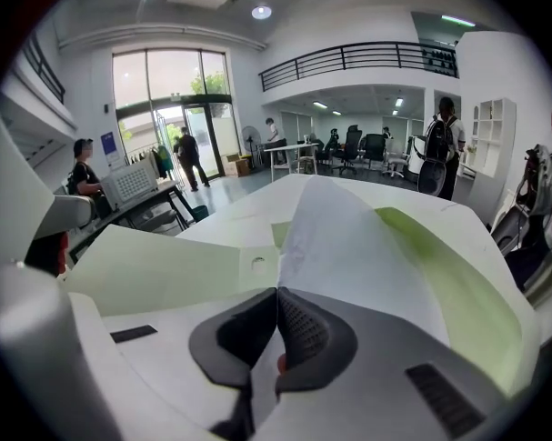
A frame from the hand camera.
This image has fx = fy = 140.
Operator: point (187,187) further than 2 m from cam
Robot: yes
Operator: Tell me if point (332,172) is farther away than point (285,114).
Robot: no
Operator: For the log: distance between point (172,145) and point (213,126) (meters)?
Robot: 1.7 m
